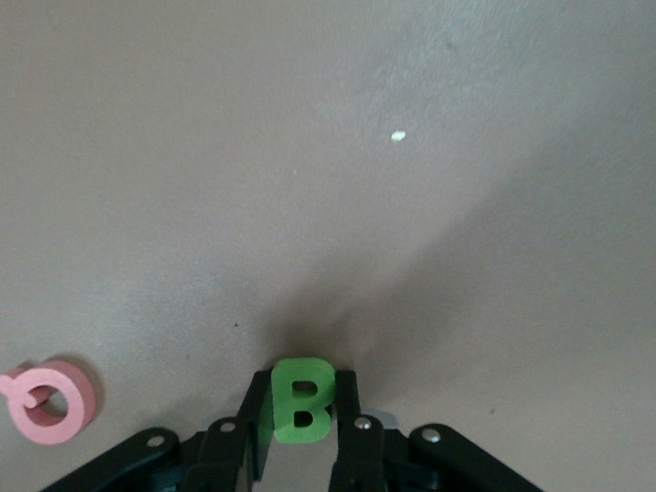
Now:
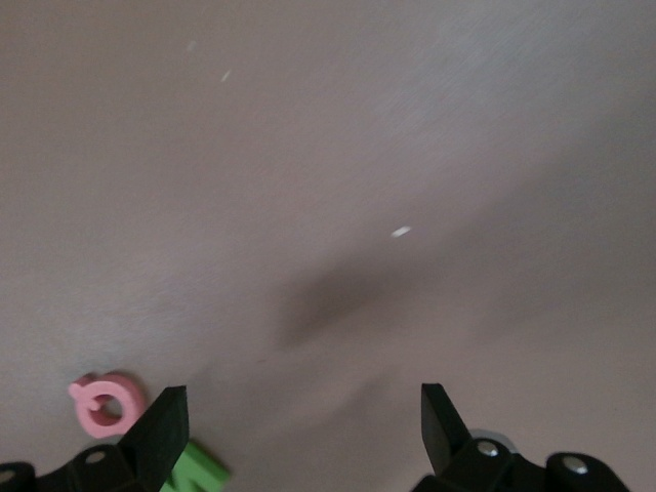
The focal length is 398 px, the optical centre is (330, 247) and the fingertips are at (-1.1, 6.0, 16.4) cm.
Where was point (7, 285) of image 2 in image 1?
out of view
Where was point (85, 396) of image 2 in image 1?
[18, 390]
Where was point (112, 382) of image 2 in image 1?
[51, 370]
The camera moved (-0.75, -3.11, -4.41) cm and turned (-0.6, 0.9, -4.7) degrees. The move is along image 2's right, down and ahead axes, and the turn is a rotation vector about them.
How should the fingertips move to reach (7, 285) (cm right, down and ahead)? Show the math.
In image 1: out of view, so can't triangulate
Estimated depth ≈ 20.8 cm
Right of the camera ≈ -17.1 cm
Down from the camera ≈ 2.0 cm
Offset = (right, down, depth) − fingertips = (-17.1, 2.0, 20.8) − (-1.1, 6.0, 16.4) = (-16.0, -4.0, 4.4) cm
Between the fingers? no
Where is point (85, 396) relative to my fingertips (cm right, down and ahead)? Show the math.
In image 1: (18, 390)
Lens distortion: small
Without the rotation = (18, 390) rotated by (0.6, -0.9, 4.7) degrees = (-2, 361)
Parallax in x = -2 − 85 = -87 px
Pixels from centre = -2 − 330 = -332 px
Depth = (focal length × move right − pixels from centre × move ahead) ÷ parallax = (398 × (-0.75) − (-332) × (-4.41)) ÷ (-87) = (-298.5 − 1464.12) ÷ (-87) = -1762.62 ÷ (-87) = 20.3 cm
Right of the camera ≈ -12.7 cm
Down from the camera ≈ 7.6 cm
Offset = (right, down, depth) − fingertips = (-12.7, 7.6, 20.3) − (-1.1, 6.0, 16.4) = (-11.6, 1.6, 3.9) cm
Between the fingers? no
